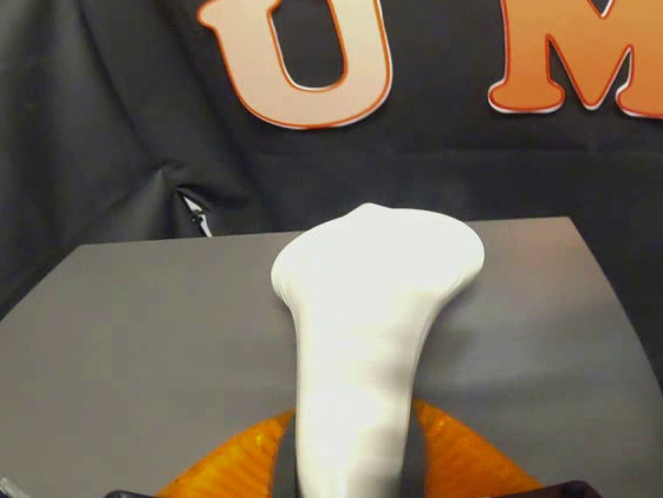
Checking: how far is the spot at pixel 461,123 from the spot at pixel 99,278, in inches?
=> 22.5 inches
What distance is the spot at pixel 118,161 from the camera at, in inches?
=> 27.7 inches
How far away does the spot at pixel 65,218 sit from the point where this was shot, in inches?
=> 23.5 inches
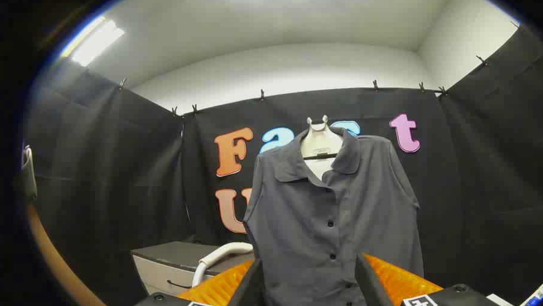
Checking: how far is the spot at pixel 181,93 from the spot at pixel 154,104, in inches?
=> 49.8 inches
What distance is the spot at pixel 325,241 from the camera at, in inches?
=> 16.7 inches
How far away does the spot at pixel 232,138 sit from the point where this was shot, in inches?
=> 56.1 inches
